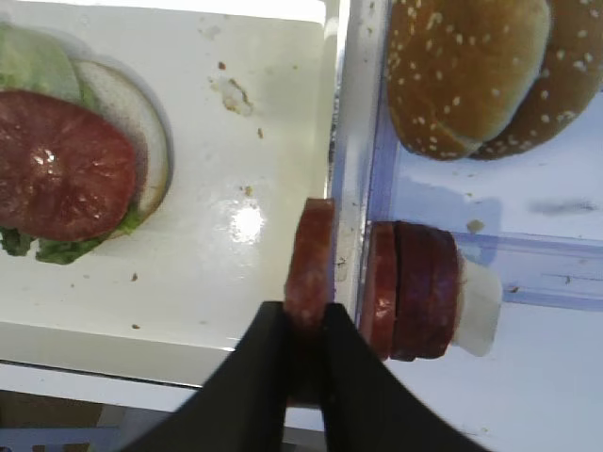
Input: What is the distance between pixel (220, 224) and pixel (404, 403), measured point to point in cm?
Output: Around 18.4 cm
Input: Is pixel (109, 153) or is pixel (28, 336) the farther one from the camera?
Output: Pixel (28, 336)
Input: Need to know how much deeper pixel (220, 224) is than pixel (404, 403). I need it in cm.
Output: Around 17.3 cm
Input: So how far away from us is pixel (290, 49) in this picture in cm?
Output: Around 22.0 cm
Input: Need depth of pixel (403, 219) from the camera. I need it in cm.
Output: Around 23.9 cm
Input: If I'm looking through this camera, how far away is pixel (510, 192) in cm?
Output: Around 23.1 cm
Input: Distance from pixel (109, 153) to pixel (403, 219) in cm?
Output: Around 14.7 cm
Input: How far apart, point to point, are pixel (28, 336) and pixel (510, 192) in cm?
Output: Around 27.6 cm
